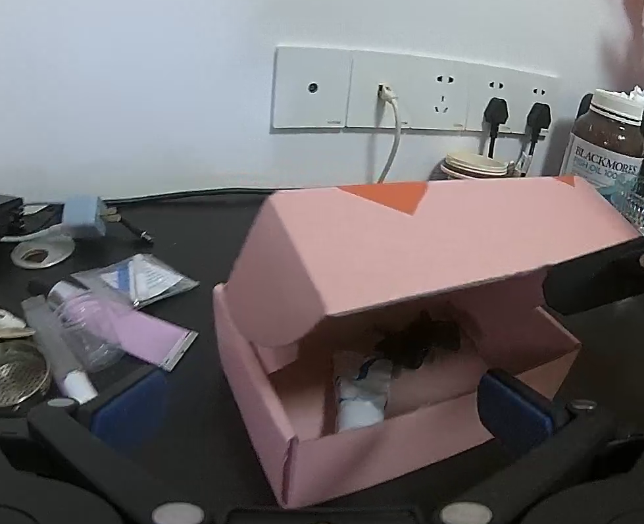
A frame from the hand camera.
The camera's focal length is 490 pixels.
Depth reading at the spot at (196,162) in centimeters? Answer in JSON.
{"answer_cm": 50.4}
Depth reading at the spot at (222,225) in centimeters? Answer in JSON.
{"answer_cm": 45.3}
Depth reading at the spot at (456,103) in centimeters? Answer in JSON.
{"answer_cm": 57.8}
Depth reading at the spot at (6,47) in centimeters? Answer in JSON.
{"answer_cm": 36.9}
